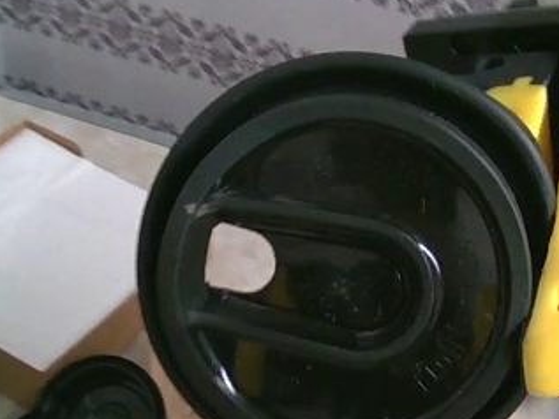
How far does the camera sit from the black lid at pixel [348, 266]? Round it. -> 13 cm
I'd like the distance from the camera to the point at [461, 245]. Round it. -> 13 cm
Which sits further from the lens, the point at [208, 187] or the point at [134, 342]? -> the point at [134, 342]
